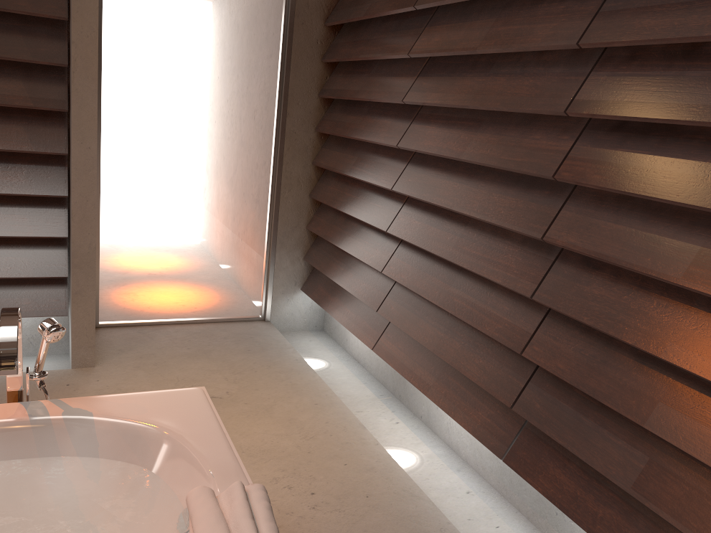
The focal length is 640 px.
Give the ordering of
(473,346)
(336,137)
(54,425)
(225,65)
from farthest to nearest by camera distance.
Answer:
(336,137)
(225,65)
(473,346)
(54,425)

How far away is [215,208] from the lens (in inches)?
139

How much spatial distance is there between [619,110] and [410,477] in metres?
1.53

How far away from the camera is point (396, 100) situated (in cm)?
276

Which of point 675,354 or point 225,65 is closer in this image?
point 675,354

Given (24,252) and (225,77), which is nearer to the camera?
(24,252)

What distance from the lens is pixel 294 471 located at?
7.50 ft

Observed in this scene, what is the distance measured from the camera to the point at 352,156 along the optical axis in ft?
10.8

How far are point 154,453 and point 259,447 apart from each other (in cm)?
97

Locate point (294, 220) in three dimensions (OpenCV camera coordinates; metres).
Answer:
(-0.36, -0.27, 3.71)

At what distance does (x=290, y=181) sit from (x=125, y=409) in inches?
88.4

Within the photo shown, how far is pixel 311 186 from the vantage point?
12.1 ft

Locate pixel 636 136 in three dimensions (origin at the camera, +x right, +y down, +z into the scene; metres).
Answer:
(0.76, -0.35, 1.73)

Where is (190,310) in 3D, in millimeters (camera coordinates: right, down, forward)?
(-941, 254, 3621)

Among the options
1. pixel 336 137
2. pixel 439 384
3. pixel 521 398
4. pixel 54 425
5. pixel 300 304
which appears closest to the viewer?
pixel 54 425

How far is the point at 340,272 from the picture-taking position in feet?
11.1

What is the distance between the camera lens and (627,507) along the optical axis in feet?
5.71

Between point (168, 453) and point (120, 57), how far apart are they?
2334 millimetres

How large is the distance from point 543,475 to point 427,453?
734 millimetres

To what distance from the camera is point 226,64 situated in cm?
335

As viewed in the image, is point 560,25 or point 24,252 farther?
point 24,252

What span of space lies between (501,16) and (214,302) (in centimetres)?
223

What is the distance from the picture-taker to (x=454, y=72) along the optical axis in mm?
2486
